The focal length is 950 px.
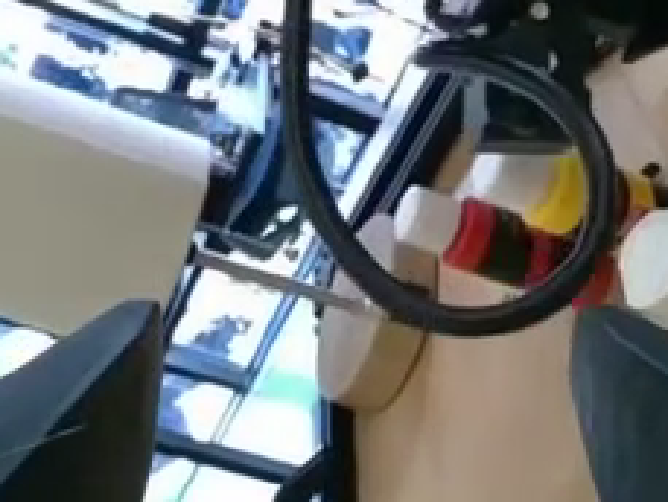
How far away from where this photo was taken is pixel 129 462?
0.300ft

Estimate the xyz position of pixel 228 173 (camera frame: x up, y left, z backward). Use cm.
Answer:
(17.6, 24.0, -211.1)

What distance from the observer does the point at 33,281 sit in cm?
59.0

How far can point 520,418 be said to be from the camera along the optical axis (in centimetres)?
49.0

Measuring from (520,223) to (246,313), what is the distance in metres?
3.743

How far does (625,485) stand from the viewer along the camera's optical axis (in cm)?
9.6

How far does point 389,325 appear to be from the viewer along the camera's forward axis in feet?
2.059

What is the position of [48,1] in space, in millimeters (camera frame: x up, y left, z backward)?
(914, 1050, -3341)

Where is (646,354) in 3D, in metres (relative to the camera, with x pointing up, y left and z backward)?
(-0.010, -0.029, -0.092)

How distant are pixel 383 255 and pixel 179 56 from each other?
117.60 inches

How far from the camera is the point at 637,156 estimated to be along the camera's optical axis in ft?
1.498

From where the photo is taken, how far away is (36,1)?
3.341m

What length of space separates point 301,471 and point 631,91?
14.10 inches

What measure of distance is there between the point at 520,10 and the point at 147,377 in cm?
20.9

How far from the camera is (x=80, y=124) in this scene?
1.907 ft

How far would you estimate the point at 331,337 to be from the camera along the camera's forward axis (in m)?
0.723
